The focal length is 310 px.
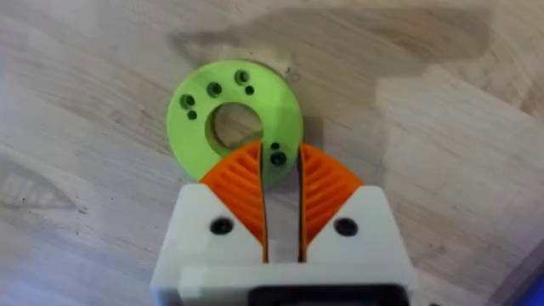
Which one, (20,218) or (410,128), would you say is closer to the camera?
(410,128)

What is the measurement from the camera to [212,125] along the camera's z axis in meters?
0.22

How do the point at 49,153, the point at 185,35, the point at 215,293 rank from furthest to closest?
the point at 49,153 → the point at 185,35 → the point at 215,293

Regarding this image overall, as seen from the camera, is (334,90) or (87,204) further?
(87,204)

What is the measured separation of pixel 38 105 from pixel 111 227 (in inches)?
4.05

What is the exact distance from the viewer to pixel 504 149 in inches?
8.82

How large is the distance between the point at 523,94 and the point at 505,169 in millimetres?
54

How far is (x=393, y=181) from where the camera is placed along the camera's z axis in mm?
232

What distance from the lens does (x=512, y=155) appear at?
0.23 meters

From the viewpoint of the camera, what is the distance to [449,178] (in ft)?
0.76

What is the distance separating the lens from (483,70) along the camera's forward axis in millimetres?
210

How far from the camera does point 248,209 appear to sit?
165 millimetres

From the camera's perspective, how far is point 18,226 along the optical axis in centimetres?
24.9

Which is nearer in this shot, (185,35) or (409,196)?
(185,35)

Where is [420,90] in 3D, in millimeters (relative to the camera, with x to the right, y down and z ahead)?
(98, -39, 214)

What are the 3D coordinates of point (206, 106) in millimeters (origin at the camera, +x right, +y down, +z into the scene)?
(-44, -26, 198)

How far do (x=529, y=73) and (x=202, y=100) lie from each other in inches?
8.50

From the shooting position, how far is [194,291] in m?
0.11

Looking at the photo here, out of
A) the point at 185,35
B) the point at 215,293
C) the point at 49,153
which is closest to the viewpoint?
the point at 215,293

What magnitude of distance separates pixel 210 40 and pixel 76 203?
16.2 cm

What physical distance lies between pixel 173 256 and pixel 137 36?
149 millimetres

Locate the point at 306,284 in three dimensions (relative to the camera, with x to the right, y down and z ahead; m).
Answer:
(0.011, 0.049, 0.112)

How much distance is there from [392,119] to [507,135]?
0.08m
